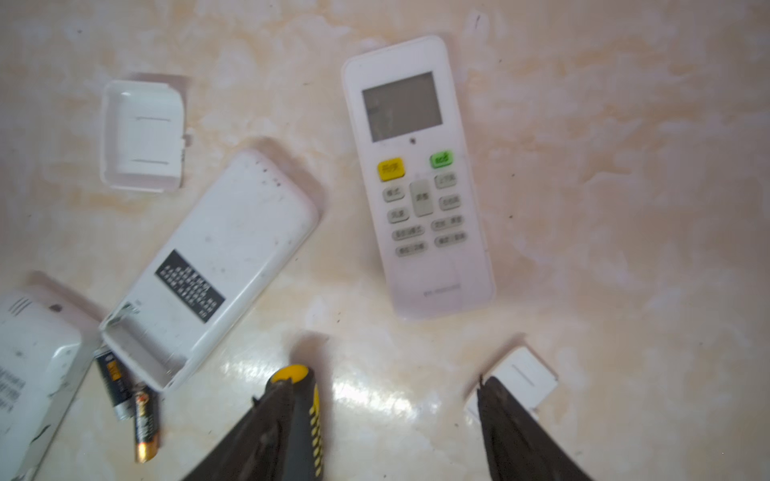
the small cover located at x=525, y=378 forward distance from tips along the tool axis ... 4 cm
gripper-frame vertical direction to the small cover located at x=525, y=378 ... down
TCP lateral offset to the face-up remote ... right 2 cm
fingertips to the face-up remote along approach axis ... 8 cm
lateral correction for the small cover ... right
